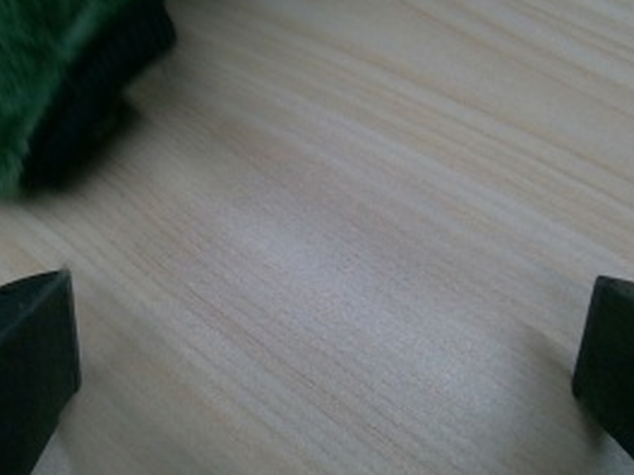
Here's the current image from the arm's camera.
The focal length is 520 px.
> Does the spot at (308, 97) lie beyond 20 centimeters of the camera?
No.
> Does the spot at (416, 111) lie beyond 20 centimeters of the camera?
No.
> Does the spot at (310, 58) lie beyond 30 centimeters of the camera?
No.
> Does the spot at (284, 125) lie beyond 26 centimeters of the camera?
No.
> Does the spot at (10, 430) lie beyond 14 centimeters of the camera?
No.
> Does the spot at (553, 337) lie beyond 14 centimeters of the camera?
No.
